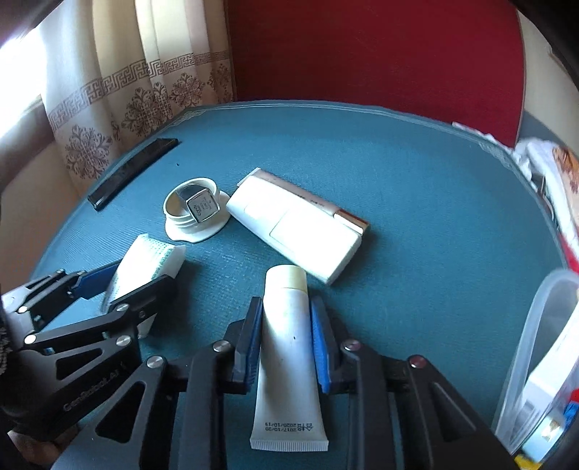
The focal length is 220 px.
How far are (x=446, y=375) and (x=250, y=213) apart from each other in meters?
0.17

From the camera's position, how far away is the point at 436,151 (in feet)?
0.78

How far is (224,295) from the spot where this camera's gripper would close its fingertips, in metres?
0.04

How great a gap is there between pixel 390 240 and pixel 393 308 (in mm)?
54

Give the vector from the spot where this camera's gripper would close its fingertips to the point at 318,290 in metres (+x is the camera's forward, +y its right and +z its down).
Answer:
(0.004, 0.019, -0.010)

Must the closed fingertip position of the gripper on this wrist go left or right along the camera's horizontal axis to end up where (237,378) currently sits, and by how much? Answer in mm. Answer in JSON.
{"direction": "left", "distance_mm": 18}

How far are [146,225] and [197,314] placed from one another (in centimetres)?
11.7

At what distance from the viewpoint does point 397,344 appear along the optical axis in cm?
10.6

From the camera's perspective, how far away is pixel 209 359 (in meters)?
0.07

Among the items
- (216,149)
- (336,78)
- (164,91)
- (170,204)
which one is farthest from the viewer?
(336,78)

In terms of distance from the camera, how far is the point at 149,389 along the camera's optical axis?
5.2 cm

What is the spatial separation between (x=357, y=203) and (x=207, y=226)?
124mm

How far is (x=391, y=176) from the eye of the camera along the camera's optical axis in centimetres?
20.0

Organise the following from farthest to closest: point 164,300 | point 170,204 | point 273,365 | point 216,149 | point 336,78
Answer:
point 336,78
point 216,149
point 170,204
point 164,300
point 273,365

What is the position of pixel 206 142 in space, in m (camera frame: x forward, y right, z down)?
(0.285, -0.113, -0.153)

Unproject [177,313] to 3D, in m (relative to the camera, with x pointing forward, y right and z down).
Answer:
(0.130, -0.070, 0.043)

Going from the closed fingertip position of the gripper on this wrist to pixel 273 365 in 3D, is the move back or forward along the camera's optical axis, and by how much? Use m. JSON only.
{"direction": "back", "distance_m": 0.039}

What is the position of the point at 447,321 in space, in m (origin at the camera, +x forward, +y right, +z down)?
(0.108, 0.103, 0.046)

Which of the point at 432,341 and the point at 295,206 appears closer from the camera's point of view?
the point at 432,341

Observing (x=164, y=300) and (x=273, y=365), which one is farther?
(x=164, y=300)

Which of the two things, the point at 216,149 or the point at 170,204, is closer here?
the point at 170,204

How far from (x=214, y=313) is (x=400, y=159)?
0.808 feet

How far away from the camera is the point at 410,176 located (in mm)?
199

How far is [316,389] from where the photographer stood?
8.6 centimetres

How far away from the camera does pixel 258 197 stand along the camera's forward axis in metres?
0.16

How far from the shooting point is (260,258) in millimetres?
152
